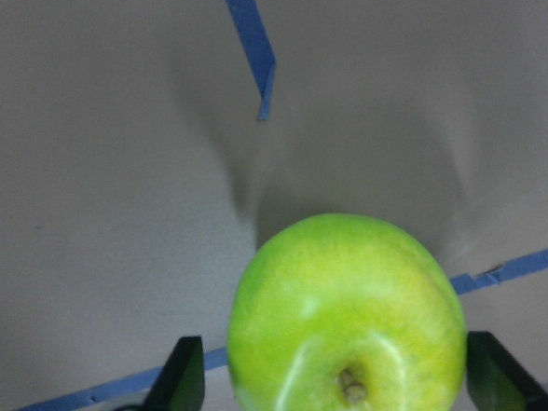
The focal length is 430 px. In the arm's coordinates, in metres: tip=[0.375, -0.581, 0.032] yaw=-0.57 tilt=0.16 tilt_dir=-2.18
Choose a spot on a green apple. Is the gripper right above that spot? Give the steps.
Green apple: at (347, 320)
Spot straight below the gripper: (332, 344)
Error right in the picture ≈ 0.003 m
Error up in the picture ≈ 0.025 m
Picture right, in the arm's axes = (cos(yaw), sin(yaw)) = (cos(-0.57), sin(-0.57)) = (0.842, -0.540)
Picture up, in the arm's axes = (-sin(yaw), cos(yaw)) = (0.540, 0.842)
Move = error right * picture right + error up * picture up = 0.003 * (0.842, -0.540) + 0.025 * (0.540, 0.842) = (0.016, 0.019) m
Goal = tip + move = (0.375, -0.581) + (0.016, 0.019) = (0.391, -0.562) m
Distance to move = sqrt(0.016^2 + 0.019^2) = 0.025 m
Lined up (within 0.02 m)? 0.025 >= 0.02, so no
